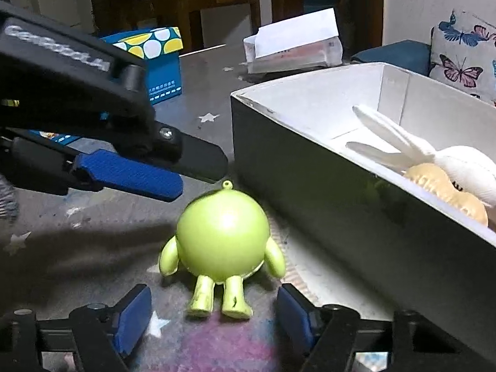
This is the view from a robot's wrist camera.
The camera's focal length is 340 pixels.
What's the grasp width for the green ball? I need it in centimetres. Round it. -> 5 centimetres
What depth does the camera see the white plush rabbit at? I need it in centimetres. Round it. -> 17 centimetres
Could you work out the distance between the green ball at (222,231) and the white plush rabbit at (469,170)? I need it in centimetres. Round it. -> 17 centimetres
